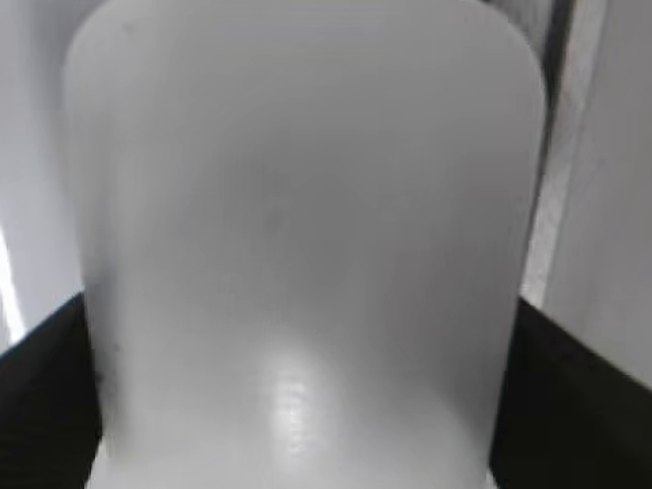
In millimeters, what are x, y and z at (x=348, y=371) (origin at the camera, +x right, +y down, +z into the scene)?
(3, 19, 101)

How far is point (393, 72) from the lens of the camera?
0.081 m

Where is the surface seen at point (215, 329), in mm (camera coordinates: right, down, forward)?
(-16, 12, 99)

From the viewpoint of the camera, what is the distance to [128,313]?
98mm

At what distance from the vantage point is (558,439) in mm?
92

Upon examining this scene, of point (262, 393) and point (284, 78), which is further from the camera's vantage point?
point (262, 393)

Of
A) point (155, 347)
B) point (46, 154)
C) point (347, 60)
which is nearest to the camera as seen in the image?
point (347, 60)

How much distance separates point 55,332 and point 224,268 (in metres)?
0.027

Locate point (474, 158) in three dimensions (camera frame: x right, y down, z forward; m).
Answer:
(0.020, -0.011, 0.089)

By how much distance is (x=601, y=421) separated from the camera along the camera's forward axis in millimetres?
82

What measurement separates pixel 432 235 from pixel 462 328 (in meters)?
0.016

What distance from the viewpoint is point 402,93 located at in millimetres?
82

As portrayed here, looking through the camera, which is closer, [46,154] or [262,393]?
[262,393]

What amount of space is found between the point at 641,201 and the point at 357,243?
0.242 feet

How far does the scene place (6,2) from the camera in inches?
4.66

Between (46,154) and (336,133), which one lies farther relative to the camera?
(46,154)

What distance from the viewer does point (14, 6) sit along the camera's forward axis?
0.119 m

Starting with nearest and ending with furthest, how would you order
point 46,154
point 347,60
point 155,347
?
point 347,60
point 155,347
point 46,154

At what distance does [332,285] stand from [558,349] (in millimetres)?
33

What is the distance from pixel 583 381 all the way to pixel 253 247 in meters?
0.047

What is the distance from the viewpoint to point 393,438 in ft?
0.352

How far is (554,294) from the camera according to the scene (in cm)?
14.9
